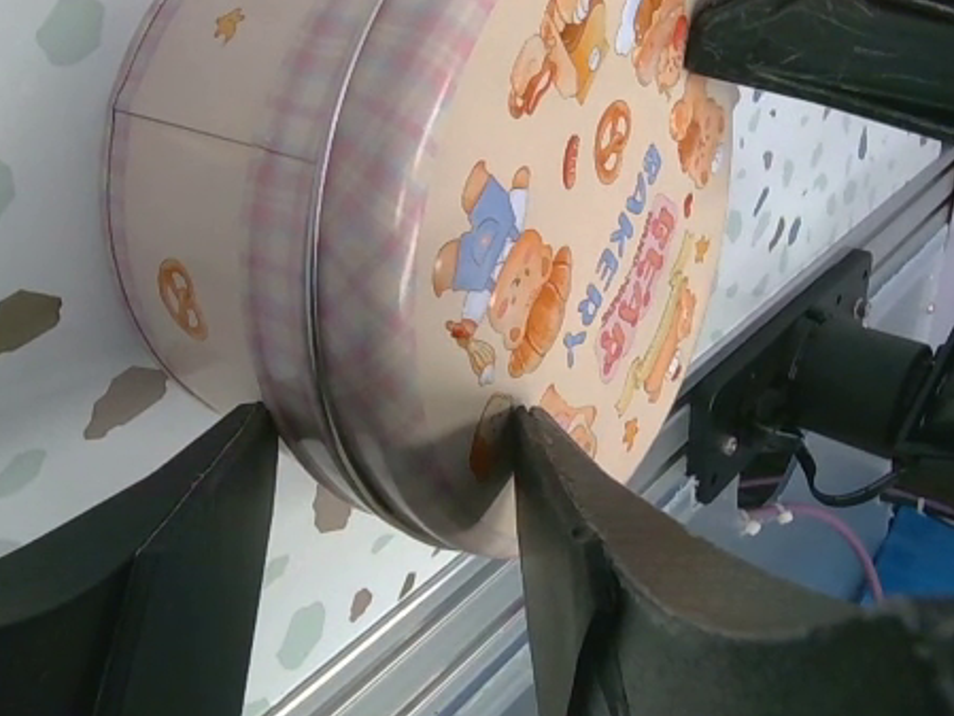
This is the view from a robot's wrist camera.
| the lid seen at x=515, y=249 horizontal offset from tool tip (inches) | 0.8 to the right |
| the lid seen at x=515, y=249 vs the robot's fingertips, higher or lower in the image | higher |
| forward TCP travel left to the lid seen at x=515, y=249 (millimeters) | 14 |
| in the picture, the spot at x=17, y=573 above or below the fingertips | below |
